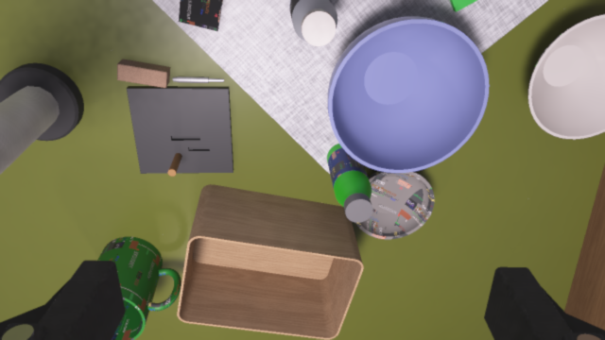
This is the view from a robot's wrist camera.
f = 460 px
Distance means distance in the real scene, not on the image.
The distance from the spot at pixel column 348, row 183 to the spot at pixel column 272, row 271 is 245 mm.
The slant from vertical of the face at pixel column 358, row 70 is 55°.
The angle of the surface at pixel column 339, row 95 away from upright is 36°.
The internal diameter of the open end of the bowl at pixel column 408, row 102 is 163 mm.
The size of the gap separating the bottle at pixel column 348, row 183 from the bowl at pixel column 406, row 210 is 14 mm.
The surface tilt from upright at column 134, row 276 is 0°.
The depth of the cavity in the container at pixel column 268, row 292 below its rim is 113 mm.
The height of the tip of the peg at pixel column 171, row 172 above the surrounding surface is 44 mm.
